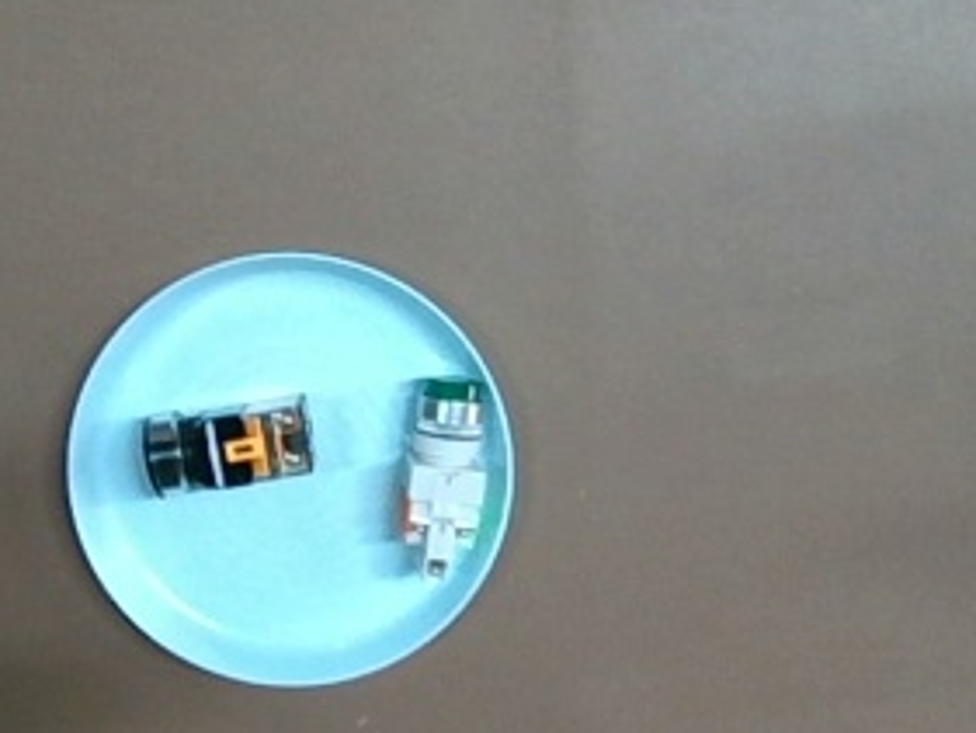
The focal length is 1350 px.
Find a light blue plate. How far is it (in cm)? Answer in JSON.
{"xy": [279, 581], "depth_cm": 58.5}
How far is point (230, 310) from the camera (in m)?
0.562
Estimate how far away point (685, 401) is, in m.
0.578
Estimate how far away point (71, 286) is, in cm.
56.0
